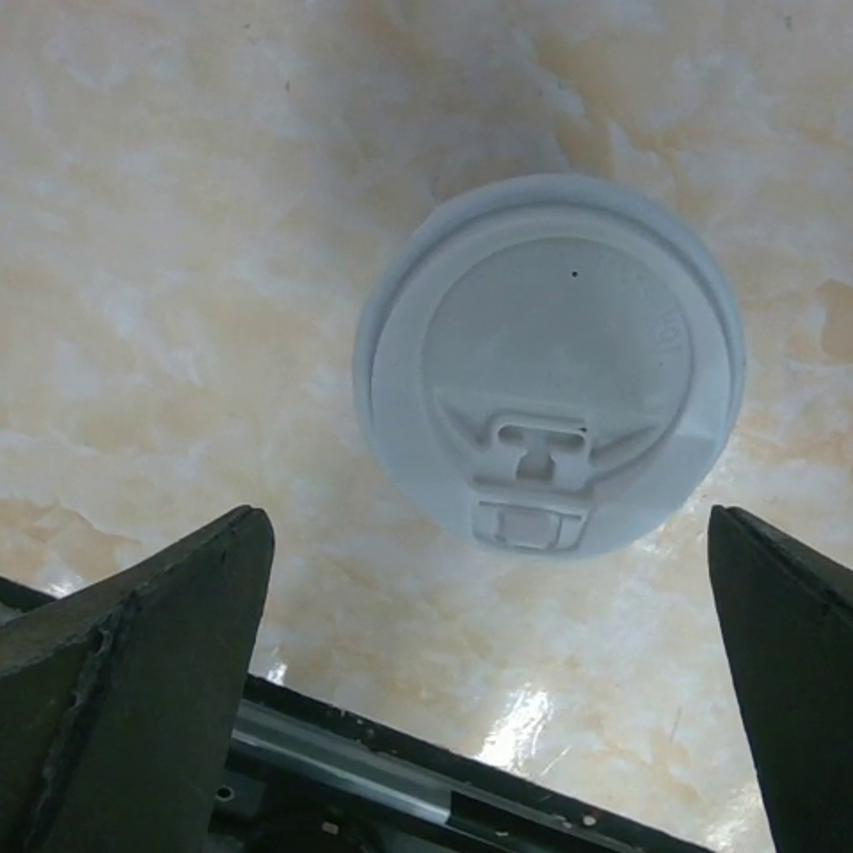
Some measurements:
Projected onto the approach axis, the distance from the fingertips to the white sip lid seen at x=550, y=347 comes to 4 centimetres.
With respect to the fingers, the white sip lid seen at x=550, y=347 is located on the right.
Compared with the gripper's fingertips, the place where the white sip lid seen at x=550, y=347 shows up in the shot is higher.
